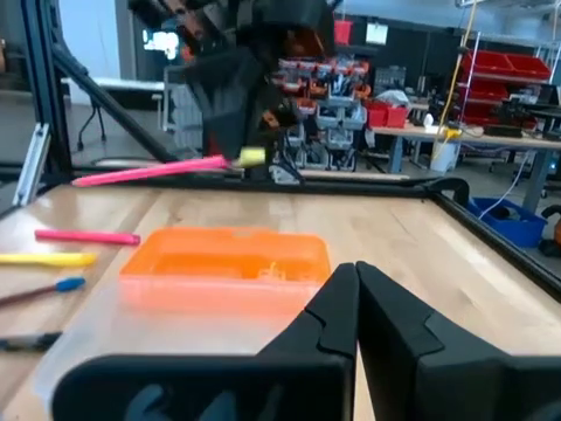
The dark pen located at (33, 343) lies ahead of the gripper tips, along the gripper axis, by 6.2 inches.
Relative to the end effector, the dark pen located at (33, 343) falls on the left.
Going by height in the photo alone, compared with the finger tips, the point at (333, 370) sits lower.
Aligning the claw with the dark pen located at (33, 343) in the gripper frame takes 9.9 inches left and 6.2 inches down.
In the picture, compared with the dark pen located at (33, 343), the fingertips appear higher.
